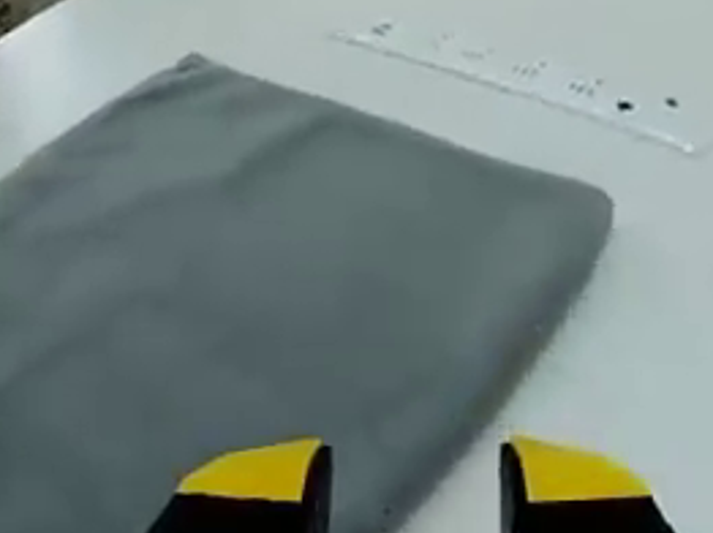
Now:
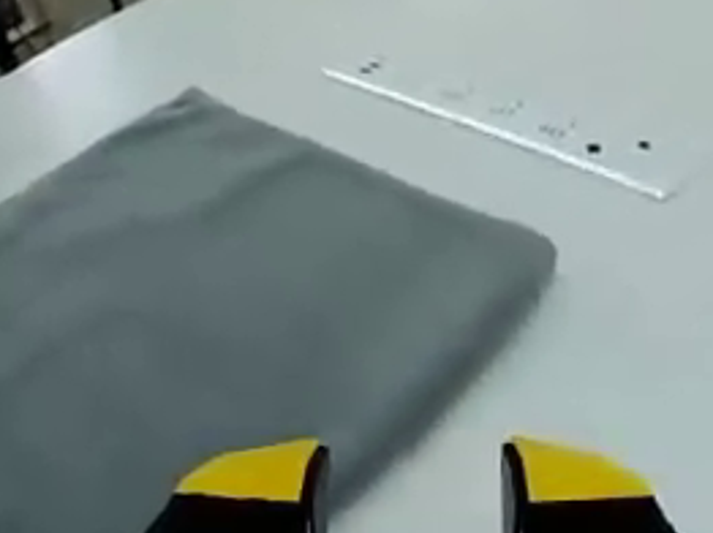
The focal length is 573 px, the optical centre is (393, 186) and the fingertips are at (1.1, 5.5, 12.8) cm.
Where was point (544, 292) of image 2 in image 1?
[602, 252]
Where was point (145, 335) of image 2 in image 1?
[168, 318]
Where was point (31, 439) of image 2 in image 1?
[49, 442]
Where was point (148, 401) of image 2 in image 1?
[181, 390]
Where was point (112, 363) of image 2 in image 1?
[132, 349]
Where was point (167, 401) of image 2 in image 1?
[203, 389]
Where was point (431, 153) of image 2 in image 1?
[461, 112]
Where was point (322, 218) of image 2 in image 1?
[359, 182]
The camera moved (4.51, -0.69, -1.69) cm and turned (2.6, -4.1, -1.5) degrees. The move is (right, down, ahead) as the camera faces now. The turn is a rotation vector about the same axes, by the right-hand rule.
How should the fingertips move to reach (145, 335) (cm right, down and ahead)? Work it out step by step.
Match in image 1: (168, 318)
Lens distortion: too large to triangulate
Depth ~ 27.7 cm
Right of the camera ~ -13.2 cm
Down from the camera ~ 8.0 cm
From the fingertips = (right, down, depth) - fingertips = (-13.2, 8.0, 27.7) - (1.1, 5.5, 12.8) = (-14.3, 2.5, 14.9) cm
Between the fingers? no
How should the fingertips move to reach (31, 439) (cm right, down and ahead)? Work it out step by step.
Match in image 1: (49, 442)
Lens distortion: too large to triangulate
Depth ~ 22.8 cm
Right of the camera ~ -18.5 cm
Down from the camera ~ 12.9 cm
From the fingertips = (right, down, depth) - fingertips = (-18.5, 12.9, 22.8) - (1.1, 5.5, 12.8) = (-19.6, 7.4, 10.0) cm
Between the fingers? no
